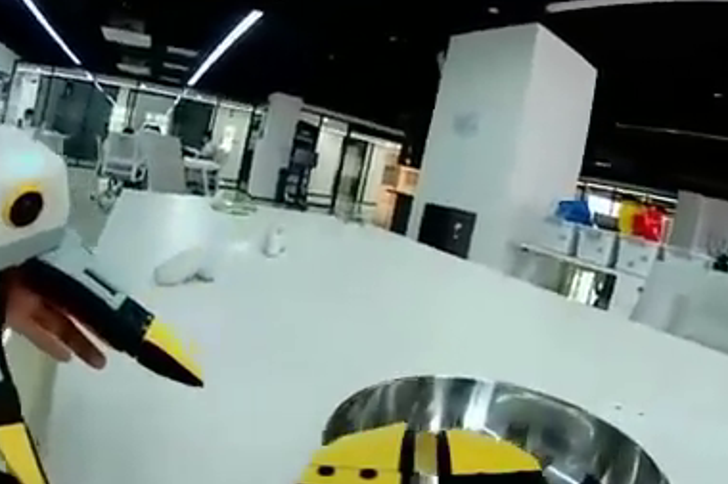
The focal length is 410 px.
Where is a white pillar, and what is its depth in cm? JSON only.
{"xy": [512, 108], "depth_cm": 291.7}
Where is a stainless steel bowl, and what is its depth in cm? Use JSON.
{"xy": [577, 446], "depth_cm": 22.7}
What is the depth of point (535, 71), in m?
2.858
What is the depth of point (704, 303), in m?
1.195
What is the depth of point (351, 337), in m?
0.554
